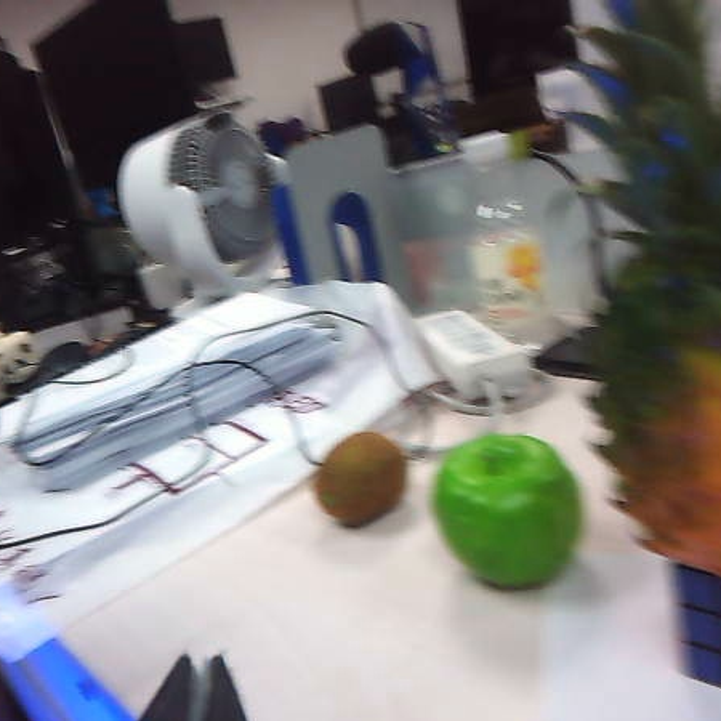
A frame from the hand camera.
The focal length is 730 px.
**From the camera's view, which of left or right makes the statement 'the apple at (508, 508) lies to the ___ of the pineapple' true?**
Left.

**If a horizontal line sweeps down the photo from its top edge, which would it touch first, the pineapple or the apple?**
The pineapple.

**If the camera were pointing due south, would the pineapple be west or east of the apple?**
West.

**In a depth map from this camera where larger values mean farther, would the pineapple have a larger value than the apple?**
No.

